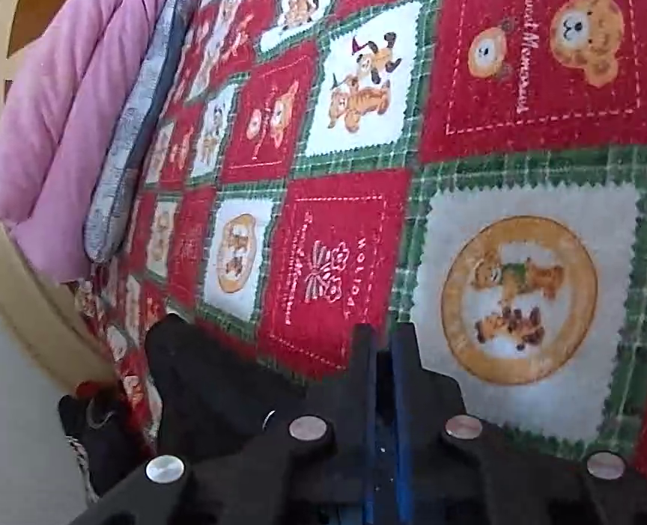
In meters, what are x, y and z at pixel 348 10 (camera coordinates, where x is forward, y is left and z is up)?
(0.233, -0.011, 0.142)

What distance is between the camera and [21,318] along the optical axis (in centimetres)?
86.5

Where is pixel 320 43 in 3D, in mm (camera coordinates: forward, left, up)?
(249, 4, 128)

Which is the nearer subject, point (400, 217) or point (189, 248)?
point (400, 217)

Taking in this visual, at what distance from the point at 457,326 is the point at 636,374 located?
0.060 metres

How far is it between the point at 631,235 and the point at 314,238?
142mm

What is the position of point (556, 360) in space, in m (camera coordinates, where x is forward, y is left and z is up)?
(0.114, -0.063, -0.028)

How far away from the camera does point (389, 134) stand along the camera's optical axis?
0.604 feet

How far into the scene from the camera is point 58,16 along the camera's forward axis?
54.2 cm

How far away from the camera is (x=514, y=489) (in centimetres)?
6.5

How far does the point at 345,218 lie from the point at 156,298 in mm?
295

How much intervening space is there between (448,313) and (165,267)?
1.067 feet

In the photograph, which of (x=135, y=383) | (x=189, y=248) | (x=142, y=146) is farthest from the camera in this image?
(x=142, y=146)

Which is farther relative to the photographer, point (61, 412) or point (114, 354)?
point (61, 412)

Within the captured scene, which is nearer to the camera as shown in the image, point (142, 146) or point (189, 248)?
point (189, 248)

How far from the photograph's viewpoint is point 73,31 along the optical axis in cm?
52.8

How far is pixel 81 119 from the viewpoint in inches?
21.80

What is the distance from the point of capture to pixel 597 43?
114mm

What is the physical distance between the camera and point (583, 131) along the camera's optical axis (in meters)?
0.116

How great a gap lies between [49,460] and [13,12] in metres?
1.017

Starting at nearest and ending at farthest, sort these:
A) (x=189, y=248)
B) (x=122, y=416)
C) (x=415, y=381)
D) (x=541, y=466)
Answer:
(x=541, y=466) → (x=415, y=381) → (x=189, y=248) → (x=122, y=416)

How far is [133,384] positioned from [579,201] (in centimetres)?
52.9

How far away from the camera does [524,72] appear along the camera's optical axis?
0.134 m
